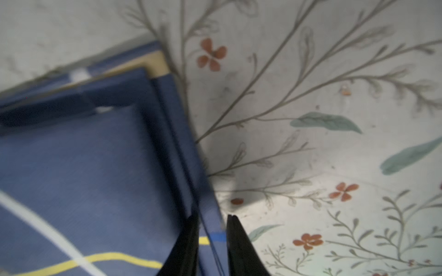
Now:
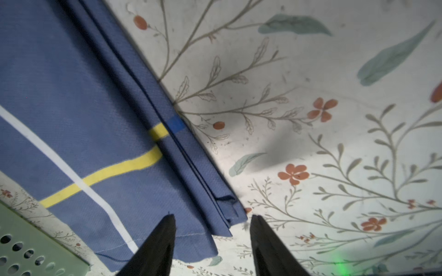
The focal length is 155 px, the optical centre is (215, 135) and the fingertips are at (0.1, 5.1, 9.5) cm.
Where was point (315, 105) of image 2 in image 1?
[337, 188]
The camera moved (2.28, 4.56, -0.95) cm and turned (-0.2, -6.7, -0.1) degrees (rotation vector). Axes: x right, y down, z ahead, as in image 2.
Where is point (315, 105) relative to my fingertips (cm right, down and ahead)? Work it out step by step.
Same point in image 1: (337, 188)
Lens distortion: small
With the camera's turn undone = (337, 188) rotated by (0.2, 6.7, 0.1) degrees = (369, 193)
Shift in y = 193 − 105 = 88 px
Pixels from centre = 193 − 135 = 58 px
Depth = (focal length × move down − pixels from centre × move ahead) ÷ shift = (155 × 4.56 − 58 × (-0.95)) ÷ 88 = (706.8 − (-55.1)) ÷ 88 = 761.9 ÷ 88 = 8.7 cm
Right of the camera = (x − centre x) × depth ÷ focal length = (315 − 215) × 8.7 ÷ 155 = 5.6 cm
Down from the camera = (y − centre y) × depth ÷ focal length = (105 − 135) × 8.7 ÷ 155 = -1.7 cm
From the fingertips = (right, down, depth) − fingertips = (5.6, -1.7, 8.7) − (0.1, 5.1, 9.5) = (5.5, -6.8, -0.8) cm
Between the fingers? no
